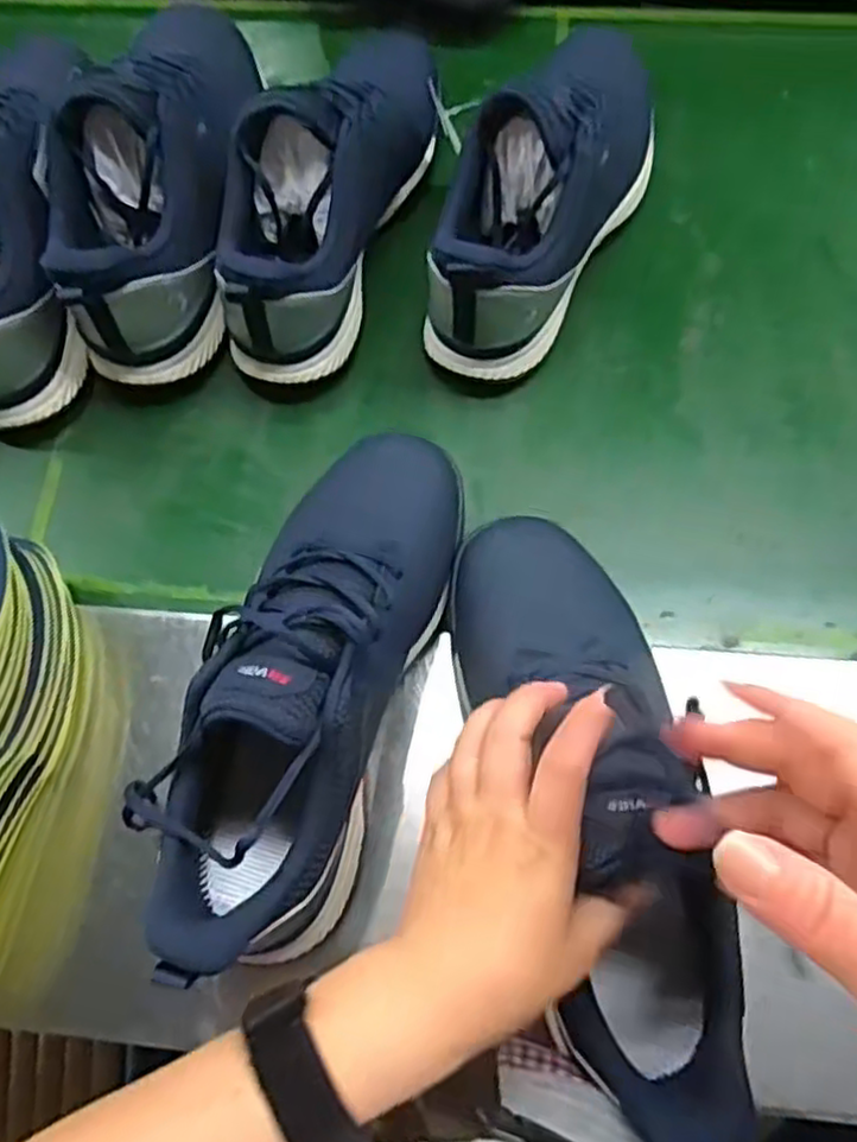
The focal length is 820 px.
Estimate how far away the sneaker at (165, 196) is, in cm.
57.9
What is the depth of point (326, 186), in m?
0.521
